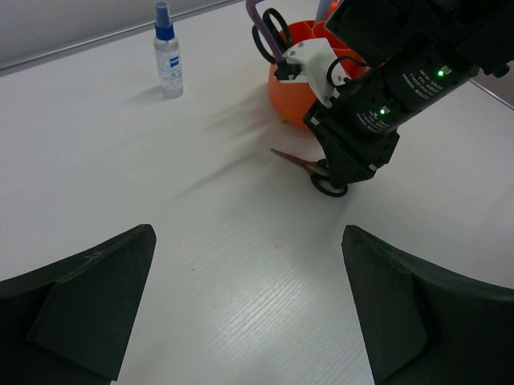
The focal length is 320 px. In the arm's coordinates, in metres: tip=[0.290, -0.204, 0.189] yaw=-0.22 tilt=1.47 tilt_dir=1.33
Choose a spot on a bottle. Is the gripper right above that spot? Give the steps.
Bottle: pixel (165, 42)
Where the gripper would land: (230, 321)
Offset right in the picture: about -0.100 m
Offset up in the picture: about 0.308 m
Picture right, in the arm's axes = (cos(yaw), sin(yaw)) = (cos(-0.22), sin(-0.22)) = (0.976, -0.218)
Picture up, in the arm's axes = (-sin(yaw), cos(yaw)) = (0.218, 0.976)
Move = offset right * picture right + offset up * picture up = -0.100 * (0.976, -0.218) + 0.308 * (0.218, 0.976) = (-0.030, 0.322) m
Target = tip + move = (0.290, -0.204) + (-0.030, 0.322) = (0.260, 0.118) m
Distance to move = sqrt((-0.030)^2 + 0.322^2) = 0.323 m
Lined up (within 0.02 m)? 0.323 >= 0.02, so no
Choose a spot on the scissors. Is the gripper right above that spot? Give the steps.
Scissors: pixel (316, 168)
Where the gripper would land: (230, 321)
Offset right in the picture: about 0.106 m
Offset up in the picture: about 0.195 m
Picture right, in the arm's axes = (cos(yaw), sin(yaw)) = (cos(-0.22), sin(-0.22)) = (0.976, -0.218)
Picture up, in the arm's axes = (-sin(yaw), cos(yaw)) = (0.218, 0.976)
Move = offset right * picture right + offset up * picture up = 0.106 * (0.976, -0.218) + 0.195 * (0.218, 0.976) = (0.146, 0.167) m
Target = tip + move = (0.290, -0.204) + (0.146, 0.167) = (0.436, -0.037) m
Distance to move = sqrt(0.146^2 + 0.167^2) = 0.222 m
Lined up (within 0.02 m)? 0.222 >= 0.02, so no
